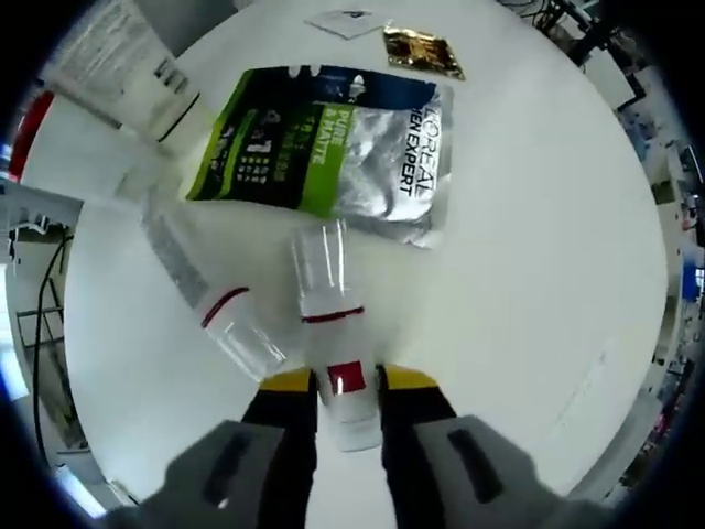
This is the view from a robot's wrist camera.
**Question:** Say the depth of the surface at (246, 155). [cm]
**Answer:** 11.8 centimeters

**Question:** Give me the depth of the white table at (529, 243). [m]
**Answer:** 0.122 meters

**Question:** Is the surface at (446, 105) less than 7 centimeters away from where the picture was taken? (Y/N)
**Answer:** N

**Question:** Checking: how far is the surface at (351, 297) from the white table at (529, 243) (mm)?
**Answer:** 127 millimeters

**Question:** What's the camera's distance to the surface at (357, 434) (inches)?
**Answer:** 3.8 inches

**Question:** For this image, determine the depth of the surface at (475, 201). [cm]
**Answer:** 12.2 centimeters

